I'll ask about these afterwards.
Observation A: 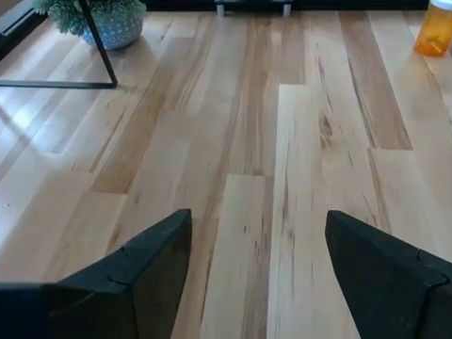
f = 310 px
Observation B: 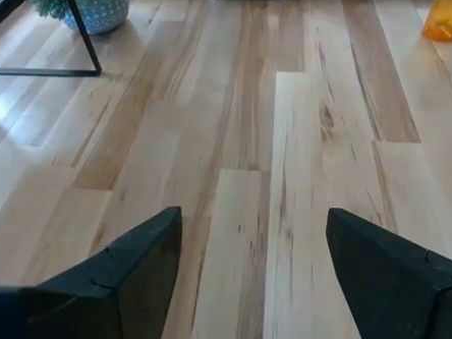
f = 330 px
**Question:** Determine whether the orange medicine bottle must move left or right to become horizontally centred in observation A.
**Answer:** left

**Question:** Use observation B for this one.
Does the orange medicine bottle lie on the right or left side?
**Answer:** right

